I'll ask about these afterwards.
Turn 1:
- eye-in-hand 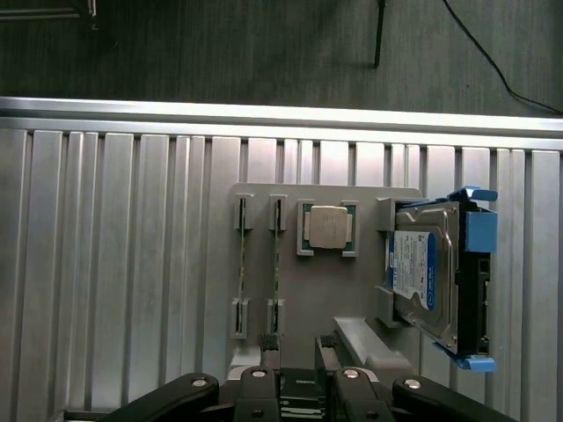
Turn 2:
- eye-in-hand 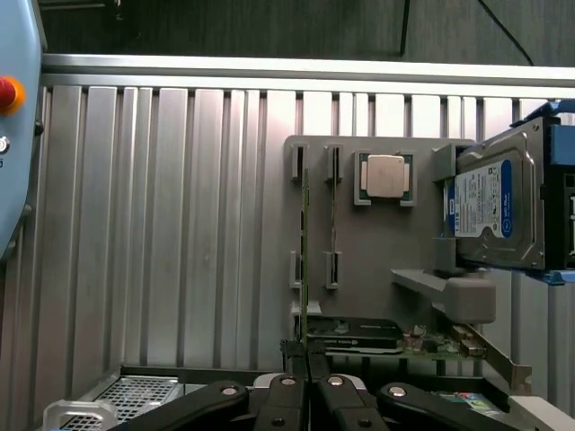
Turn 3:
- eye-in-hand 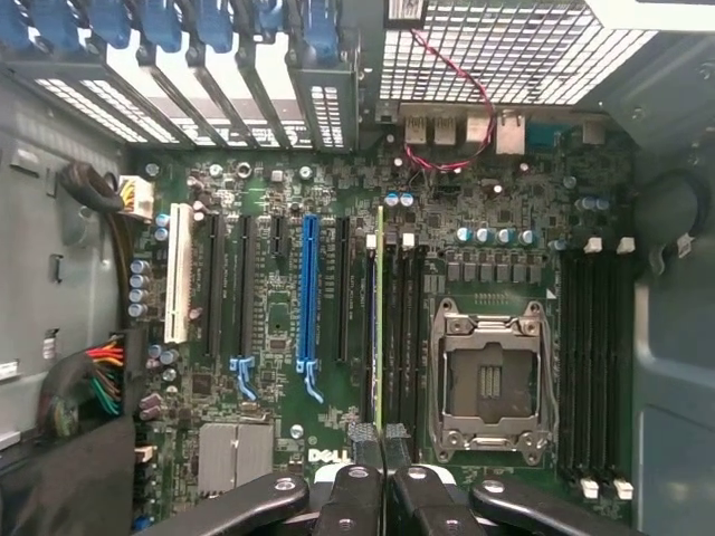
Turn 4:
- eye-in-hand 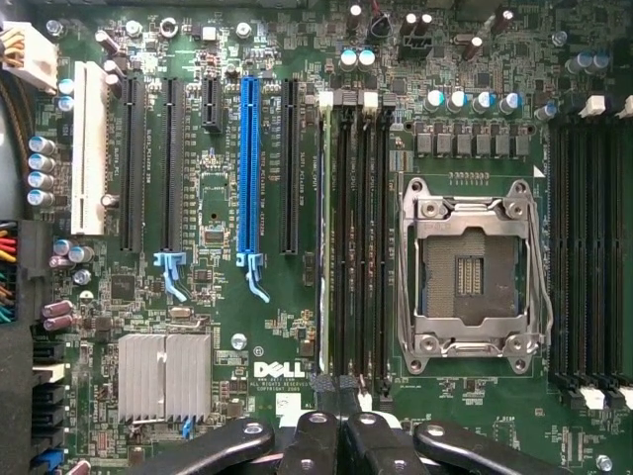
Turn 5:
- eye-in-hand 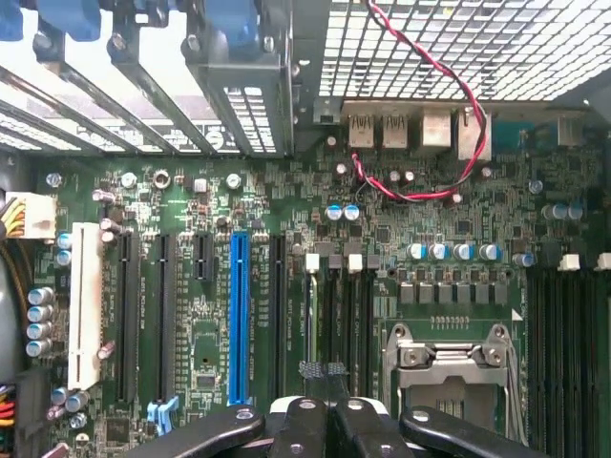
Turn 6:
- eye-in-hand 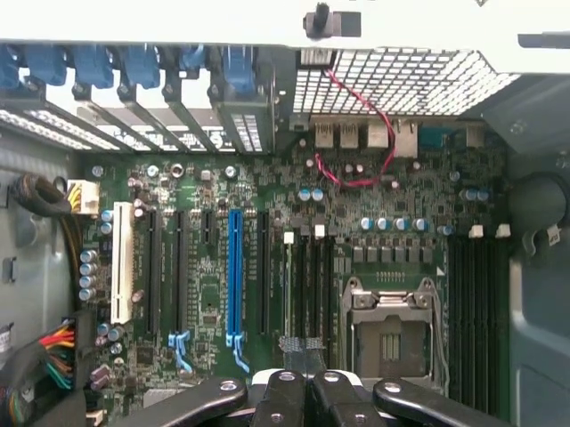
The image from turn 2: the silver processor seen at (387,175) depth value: 363 mm.
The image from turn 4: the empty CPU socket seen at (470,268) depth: 204 mm.
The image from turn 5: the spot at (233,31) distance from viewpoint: 94 mm.
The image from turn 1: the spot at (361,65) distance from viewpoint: 1248 mm.
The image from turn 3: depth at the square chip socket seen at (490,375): 275 mm.
